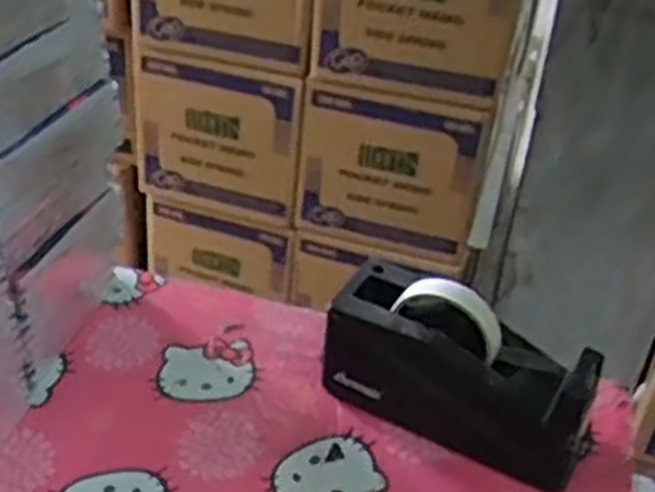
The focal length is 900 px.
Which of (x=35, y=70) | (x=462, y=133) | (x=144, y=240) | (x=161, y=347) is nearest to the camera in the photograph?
(x=35, y=70)

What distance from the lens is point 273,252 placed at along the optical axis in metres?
1.69

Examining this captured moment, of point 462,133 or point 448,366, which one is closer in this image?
point 448,366

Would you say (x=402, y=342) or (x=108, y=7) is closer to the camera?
(x=402, y=342)

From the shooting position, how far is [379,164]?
1.51 m

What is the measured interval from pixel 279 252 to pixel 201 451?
1013 mm

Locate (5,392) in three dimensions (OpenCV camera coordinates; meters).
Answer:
(-0.241, 0.110, 0.666)

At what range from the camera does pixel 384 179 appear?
4.992 feet

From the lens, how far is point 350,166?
1.54 m

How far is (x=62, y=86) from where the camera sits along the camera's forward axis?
2.107ft

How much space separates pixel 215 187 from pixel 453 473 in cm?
102.6

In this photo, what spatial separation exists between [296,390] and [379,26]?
2.693 feet

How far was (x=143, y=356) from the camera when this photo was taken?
2.475 ft

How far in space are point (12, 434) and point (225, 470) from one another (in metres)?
0.17

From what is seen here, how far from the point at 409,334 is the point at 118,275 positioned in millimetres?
306

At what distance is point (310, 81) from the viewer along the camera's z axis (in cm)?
148.8

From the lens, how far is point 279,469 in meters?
0.67

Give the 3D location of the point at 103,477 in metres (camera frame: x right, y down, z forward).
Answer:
(-0.165, 0.169, 0.656)

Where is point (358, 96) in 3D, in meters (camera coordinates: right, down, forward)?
(0.050, -0.242, 1.473)

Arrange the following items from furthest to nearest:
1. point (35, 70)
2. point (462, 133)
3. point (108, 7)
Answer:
point (108, 7) → point (462, 133) → point (35, 70)

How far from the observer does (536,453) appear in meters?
0.66

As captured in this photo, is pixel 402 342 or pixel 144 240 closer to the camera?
pixel 402 342

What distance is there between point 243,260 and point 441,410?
3.541ft
